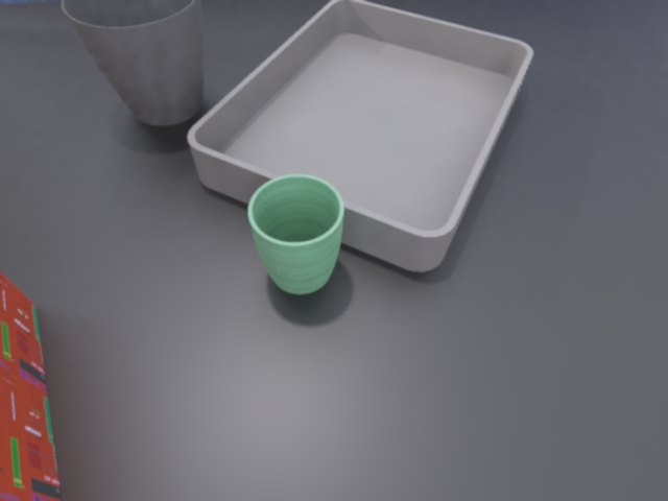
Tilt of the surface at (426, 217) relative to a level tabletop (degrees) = 0
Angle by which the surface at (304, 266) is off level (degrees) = 87
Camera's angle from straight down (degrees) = 36
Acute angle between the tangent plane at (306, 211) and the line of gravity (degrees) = 5
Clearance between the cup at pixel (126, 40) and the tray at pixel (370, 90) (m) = 0.033
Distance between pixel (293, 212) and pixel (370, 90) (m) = 0.171
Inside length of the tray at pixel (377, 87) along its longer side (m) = 0.228
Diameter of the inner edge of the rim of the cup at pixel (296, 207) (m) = 0.046
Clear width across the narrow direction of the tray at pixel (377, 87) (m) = 0.177
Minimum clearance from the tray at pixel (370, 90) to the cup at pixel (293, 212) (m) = 0.005
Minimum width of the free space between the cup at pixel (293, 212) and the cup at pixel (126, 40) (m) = 0.135
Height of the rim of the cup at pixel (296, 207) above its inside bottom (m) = 0.052
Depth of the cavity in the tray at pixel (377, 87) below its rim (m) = 0.030
